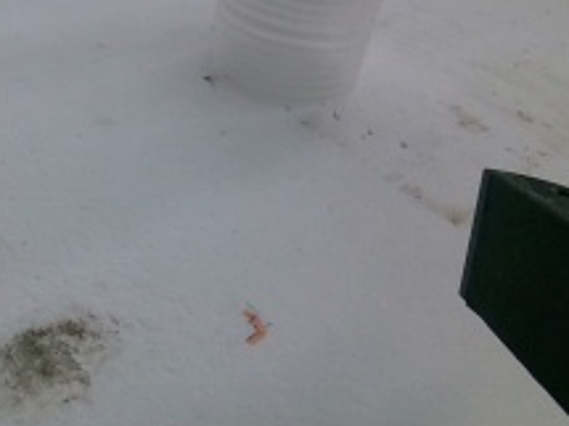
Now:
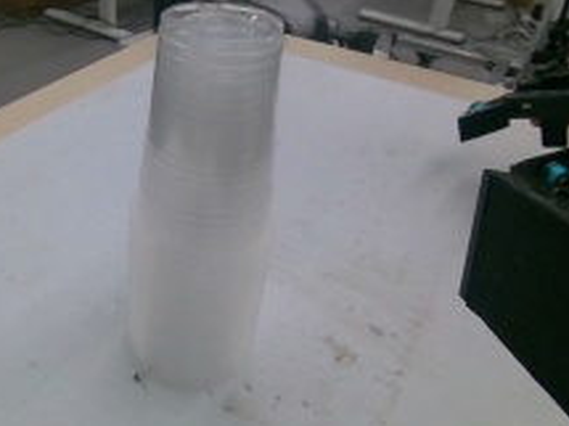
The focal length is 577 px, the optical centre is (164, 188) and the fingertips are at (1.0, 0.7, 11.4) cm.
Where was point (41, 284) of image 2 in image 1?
[134, 1]
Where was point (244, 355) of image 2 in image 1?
[341, 94]
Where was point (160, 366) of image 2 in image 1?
[234, 78]
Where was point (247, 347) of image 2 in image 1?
[345, 90]
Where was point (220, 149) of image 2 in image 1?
out of view
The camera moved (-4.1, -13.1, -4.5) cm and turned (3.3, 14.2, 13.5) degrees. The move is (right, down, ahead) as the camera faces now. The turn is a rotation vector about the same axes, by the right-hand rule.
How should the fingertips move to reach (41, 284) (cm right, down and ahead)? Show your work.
In image 1: (134, 1)
Lens distortion: small
Without the rotation = (134, 1) rotated by (-3.3, -14.2, -13.5) degrees = (-53, 58)
Shift in y = 58 - 284 = -226 px
Pixels from centre = 58 - 188 = -130 px
Depth = (focal length * move down - pixels from centre * move ahead) / shift = (577 * (-13.1) - (-130) * (-4.5)) / (-226) = (-7558.7 - 585) / (-226) = -8143.7 / (-226) = 36.0 cm
Right of the camera = (x - centre x) * depth / focal length = (41 - 164) * 36.0 / 577 = -7.7 cm
Down from the camera = (y - centre y) * depth / focal length = (284 - 188) * 36.0 / 577 = 6.0 cm
Offset = (right, down, depth) - fingertips = (-7.7, 6.0, 36.0) - (1.0, 0.7, 11.4) = (-8.7, 5.3, 24.6) cm
If I closed now, would that point be between the fingertips? no
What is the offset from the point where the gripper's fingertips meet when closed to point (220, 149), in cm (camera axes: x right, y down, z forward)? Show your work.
In image 1: out of view, so can't triangulate
Depth: about 23.1 cm
Right of the camera = (x - centre x) * depth / focal length = (220 - 164) * 23.1 / 577 = 2.2 cm
Down from the camera = (y - centre y) * depth / focal length = (149 - 188) * 23.1 / 577 = -1.6 cm
Offset = (right, down, depth) - fingertips = (2.2, -1.6, 23.1) - (1.0, 0.7, 11.4) = (1.2, -2.3, 11.7) cm
If I closed now, would that point be between the fingertips? no
